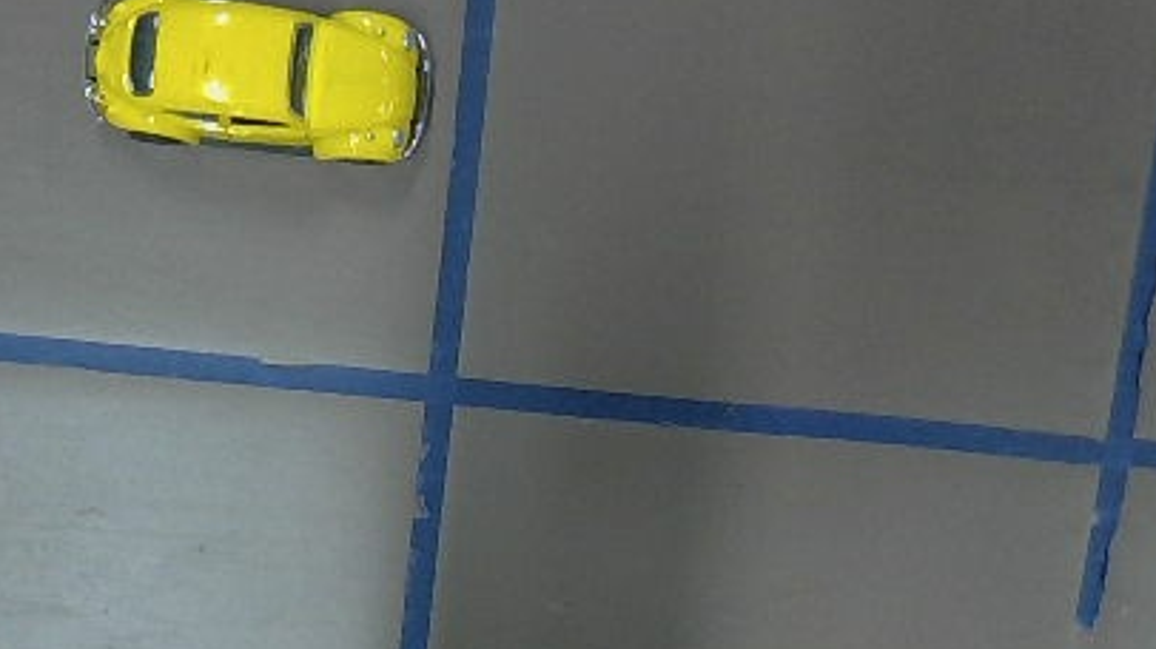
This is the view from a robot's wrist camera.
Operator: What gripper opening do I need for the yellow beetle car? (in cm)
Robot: 4.3cm
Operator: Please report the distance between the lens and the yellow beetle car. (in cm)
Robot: 42.2cm
